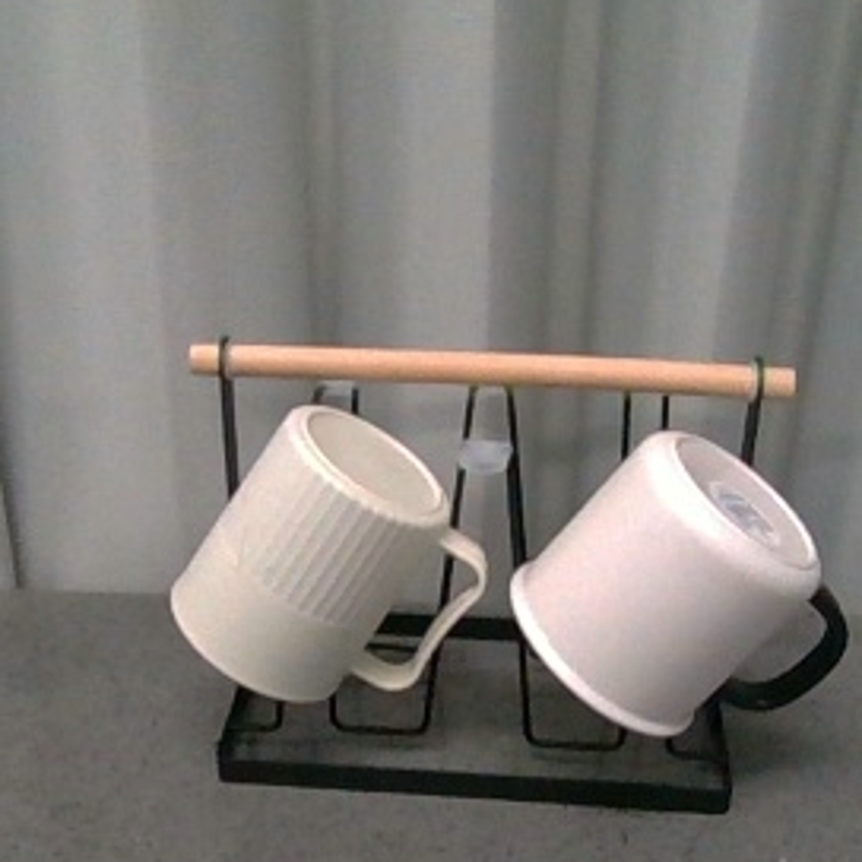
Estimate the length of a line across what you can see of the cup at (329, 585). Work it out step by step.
True span ≈ 11.3 cm
Edges: (258, 692), (414, 458)
Span in the image = √((414 − 258)² + (692 − 458)²) = 281 px
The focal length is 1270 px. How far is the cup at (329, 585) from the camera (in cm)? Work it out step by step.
Depth = focal length × true span ÷ span in the image = 1270 × 11.3 ÷ 281 = 51.1 cm
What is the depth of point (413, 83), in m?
0.575
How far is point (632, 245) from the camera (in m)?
0.633
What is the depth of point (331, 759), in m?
0.568
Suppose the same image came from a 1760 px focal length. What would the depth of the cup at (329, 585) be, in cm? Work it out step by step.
Depth = focal length × true span ÷ span in the image = 1760 × 11.3 ÷ 281 = 70.8 cm
